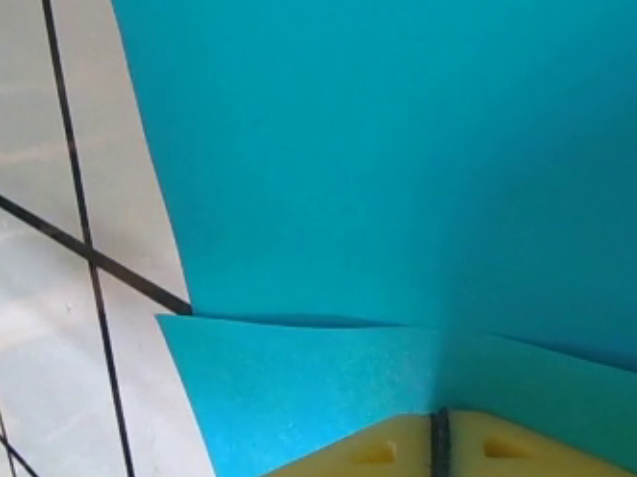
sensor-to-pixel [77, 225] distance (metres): 0.17
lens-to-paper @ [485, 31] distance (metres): 0.07
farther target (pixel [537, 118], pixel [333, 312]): pixel [333, 312]
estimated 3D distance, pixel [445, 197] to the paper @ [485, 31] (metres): 0.02
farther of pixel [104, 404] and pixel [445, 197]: pixel [104, 404]
